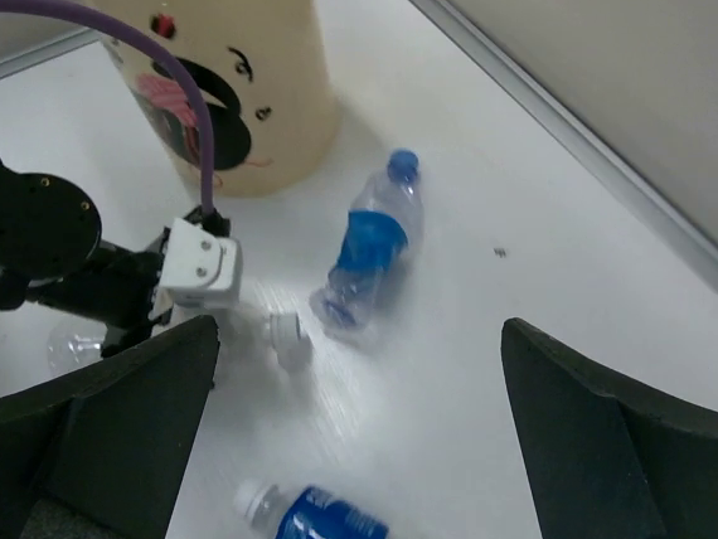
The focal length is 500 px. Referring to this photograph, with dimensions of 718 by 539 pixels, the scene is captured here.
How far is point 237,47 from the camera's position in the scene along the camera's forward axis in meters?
0.40

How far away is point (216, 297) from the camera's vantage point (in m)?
0.32

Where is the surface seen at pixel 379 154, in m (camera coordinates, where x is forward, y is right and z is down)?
(0.565, 0.024, -0.132)

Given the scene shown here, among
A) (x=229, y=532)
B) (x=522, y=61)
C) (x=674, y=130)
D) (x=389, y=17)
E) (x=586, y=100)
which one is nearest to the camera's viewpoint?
(x=229, y=532)

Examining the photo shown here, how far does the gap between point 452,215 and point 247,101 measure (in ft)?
0.77

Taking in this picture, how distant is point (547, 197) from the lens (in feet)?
1.72

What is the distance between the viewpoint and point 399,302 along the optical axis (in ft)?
1.57

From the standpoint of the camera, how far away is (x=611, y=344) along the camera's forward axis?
1.462ft

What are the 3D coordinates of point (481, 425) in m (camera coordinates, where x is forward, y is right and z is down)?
(0.423, 0.106, 0.134)

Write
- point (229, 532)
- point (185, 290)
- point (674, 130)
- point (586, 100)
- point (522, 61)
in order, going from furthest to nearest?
point (522, 61) > point (586, 100) > point (674, 130) > point (229, 532) > point (185, 290)

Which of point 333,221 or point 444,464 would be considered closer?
point 444,464

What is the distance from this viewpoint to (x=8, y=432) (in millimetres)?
68

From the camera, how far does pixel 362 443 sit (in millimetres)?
424

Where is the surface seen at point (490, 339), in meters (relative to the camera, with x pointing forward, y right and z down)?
(0.457, 0.123, 0.065)

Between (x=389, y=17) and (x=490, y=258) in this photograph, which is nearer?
(x=490, y=258)

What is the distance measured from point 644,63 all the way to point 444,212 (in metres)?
0.24

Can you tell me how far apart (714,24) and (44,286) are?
537 millimetres

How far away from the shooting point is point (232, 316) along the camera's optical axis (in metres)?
0.49

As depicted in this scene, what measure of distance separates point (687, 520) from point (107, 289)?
342 millimetres

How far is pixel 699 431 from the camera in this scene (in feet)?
0.21

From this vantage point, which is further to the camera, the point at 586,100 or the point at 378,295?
the point at 586,100

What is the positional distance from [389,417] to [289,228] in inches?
8.75
